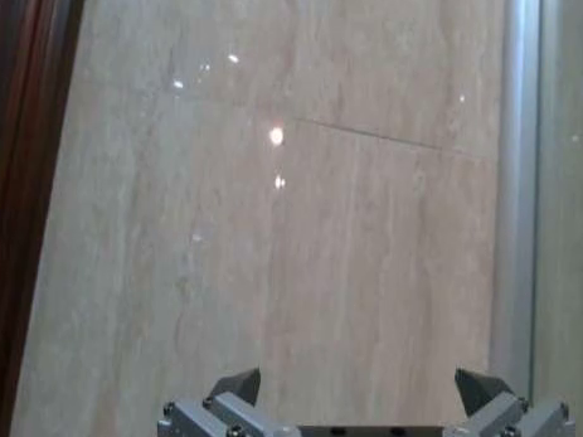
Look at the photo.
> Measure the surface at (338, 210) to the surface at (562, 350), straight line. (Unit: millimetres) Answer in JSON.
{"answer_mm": 270}
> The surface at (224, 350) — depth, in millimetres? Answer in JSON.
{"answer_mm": 432}
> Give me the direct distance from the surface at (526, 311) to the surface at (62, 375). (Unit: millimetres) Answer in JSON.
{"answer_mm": 482}
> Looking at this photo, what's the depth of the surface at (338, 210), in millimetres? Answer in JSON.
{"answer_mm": 455}
